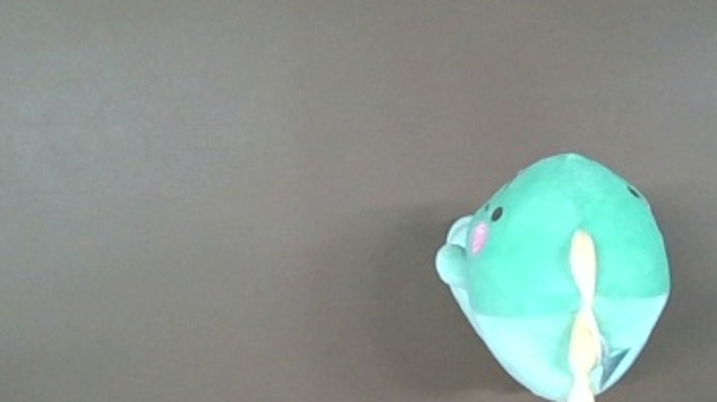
Guess how far the green plush dinosaur seen at 554,270 is from the lens. Use inches. Use a full sentence.
The green plush dinosaur seen at 554,270 is at a depth of 14.3 inches.

how wide would u say the green plush dinosaur seen at 554,270 is
Use inches. Use a full sentence.
The real-world width of the green plush dinosaur seen at 554,270 is close to 4.3 inches.

